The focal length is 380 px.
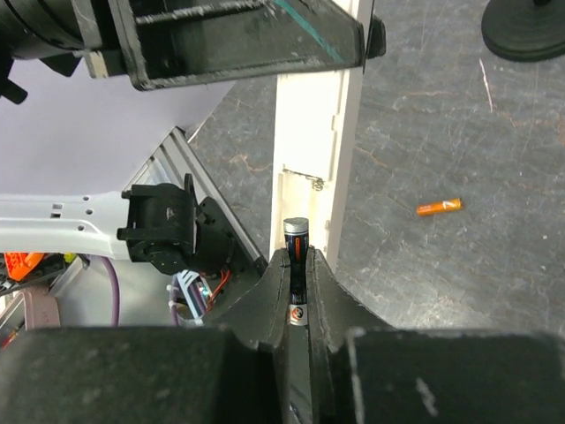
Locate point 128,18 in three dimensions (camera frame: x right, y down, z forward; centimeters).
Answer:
(-5.5, -6.9, 13.8)

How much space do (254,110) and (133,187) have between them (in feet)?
0.839

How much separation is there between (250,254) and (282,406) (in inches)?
17.18

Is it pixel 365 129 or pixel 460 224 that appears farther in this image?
pixel 365 129

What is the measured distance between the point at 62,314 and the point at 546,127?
80.7 centimetres

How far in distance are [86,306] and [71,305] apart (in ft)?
0.169

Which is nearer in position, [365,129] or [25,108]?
[365,129]

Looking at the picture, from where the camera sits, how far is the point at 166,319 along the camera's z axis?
551mm

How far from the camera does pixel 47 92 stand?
23.27 inches

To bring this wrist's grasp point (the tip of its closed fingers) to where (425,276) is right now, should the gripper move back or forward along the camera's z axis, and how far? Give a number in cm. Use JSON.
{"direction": "forward", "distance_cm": 20.7}

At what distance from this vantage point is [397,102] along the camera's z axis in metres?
0.446

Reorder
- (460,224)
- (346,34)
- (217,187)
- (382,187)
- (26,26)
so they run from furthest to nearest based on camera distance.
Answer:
1. (217,187)
2. (382,187)
3. (460,224)
4. (26,26)
5. (346,34)

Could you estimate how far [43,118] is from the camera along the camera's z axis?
612 millimetres

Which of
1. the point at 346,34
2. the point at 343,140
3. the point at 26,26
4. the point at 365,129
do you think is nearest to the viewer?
the point at 346,34

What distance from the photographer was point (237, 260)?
498 millimetres

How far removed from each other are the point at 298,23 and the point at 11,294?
878mm

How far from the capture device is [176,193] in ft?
1.408

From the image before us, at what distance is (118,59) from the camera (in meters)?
0.146

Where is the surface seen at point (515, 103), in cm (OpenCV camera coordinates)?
(22.9, -10.7, 36.1)

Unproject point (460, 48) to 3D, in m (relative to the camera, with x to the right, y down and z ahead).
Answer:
(0.202, -0.186, 0.420)

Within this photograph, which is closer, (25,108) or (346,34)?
(346,34)

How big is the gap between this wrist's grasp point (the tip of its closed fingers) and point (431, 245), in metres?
0.255

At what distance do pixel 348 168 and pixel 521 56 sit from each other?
325 mm

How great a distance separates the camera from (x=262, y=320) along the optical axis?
81 mm

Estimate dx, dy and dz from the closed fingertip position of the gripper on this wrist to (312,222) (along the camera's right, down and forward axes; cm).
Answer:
(0.7, -1.3, 2.0)

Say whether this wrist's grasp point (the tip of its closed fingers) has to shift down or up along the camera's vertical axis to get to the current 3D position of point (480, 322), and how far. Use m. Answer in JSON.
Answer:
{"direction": "down", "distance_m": 0.077}

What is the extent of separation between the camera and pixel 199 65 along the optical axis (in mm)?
150
